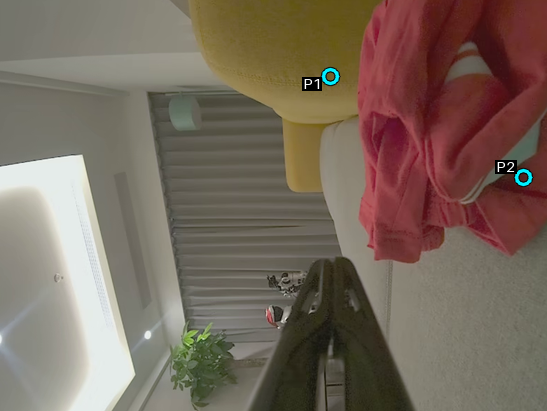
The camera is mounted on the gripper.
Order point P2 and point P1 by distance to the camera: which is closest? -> Point P2
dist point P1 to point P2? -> 45 cm
